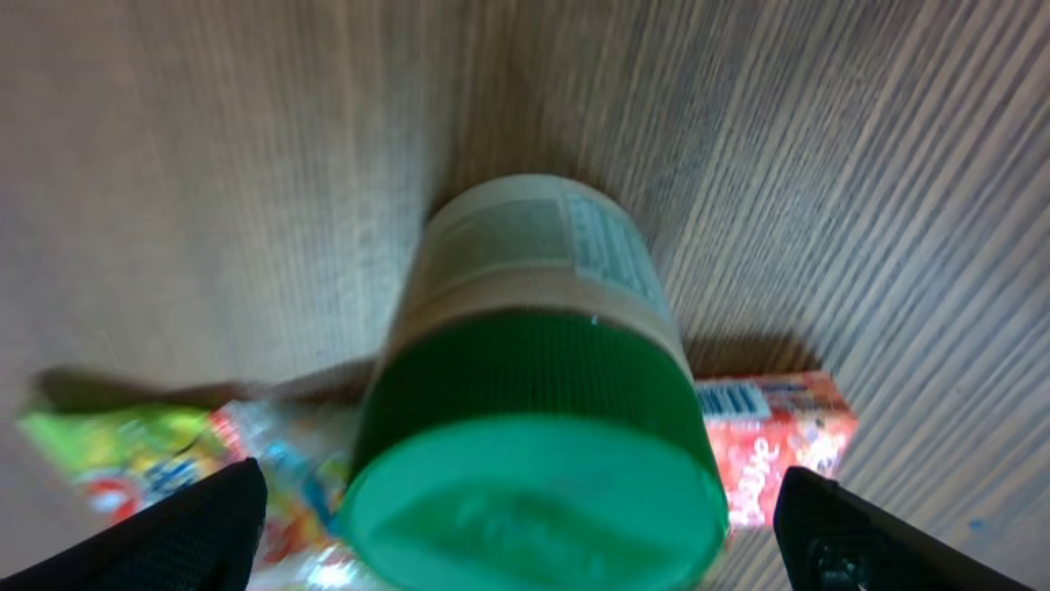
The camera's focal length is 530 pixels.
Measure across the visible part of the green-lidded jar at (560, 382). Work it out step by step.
Physical size ≈ 5.4 cm
Endpoints: (375, 384), (691, 381)
Size in the image = √((691 − 375)² + (384 − 381)²) = 316 px
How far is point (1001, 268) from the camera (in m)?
0.15
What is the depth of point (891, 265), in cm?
15.5
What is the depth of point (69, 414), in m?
0.20
